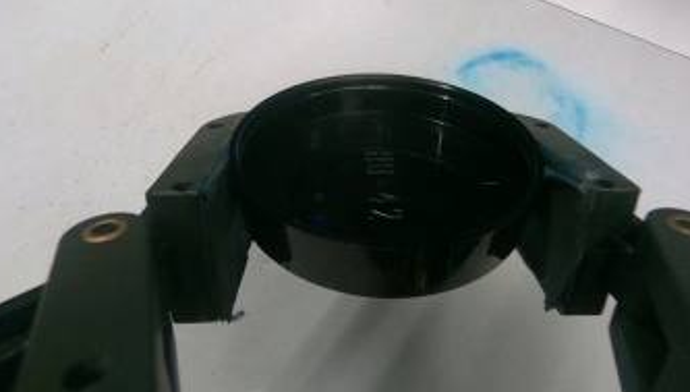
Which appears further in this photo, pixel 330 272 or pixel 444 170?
pixel 444 170

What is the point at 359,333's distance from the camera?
0.13 meters

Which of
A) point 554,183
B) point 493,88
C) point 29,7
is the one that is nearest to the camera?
point 554,183

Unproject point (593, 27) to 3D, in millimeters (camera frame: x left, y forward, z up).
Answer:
(-92, 161, 62)

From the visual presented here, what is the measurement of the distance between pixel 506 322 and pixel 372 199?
0.06 m

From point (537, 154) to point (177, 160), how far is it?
6.9cm

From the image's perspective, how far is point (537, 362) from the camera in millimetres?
120

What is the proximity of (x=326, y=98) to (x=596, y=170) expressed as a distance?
0.06 m

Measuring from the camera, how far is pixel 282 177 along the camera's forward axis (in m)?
0.10

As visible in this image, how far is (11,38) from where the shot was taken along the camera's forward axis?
7.83 inches

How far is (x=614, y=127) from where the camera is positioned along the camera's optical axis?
144 mm

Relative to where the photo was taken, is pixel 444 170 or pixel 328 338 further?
pixel 328 338

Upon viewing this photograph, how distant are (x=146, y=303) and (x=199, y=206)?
0.061 ft

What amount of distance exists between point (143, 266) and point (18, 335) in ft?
0.07

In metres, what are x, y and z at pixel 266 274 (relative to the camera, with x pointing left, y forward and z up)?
(0.024, 0.139, -0.024)

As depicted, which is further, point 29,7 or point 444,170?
point 29,7

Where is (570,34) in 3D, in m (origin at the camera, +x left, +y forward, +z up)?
(-0.083, 0.161, 0.060)

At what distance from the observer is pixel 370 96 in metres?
0.10

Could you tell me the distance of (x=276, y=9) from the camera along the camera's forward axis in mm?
185

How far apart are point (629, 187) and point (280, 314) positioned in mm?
96

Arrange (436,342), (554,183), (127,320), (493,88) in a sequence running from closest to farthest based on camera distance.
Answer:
(127,320)
(554,183)
(436,342)
(493,88)

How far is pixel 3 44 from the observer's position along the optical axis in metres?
0.20

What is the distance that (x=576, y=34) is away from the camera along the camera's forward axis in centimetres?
16.1
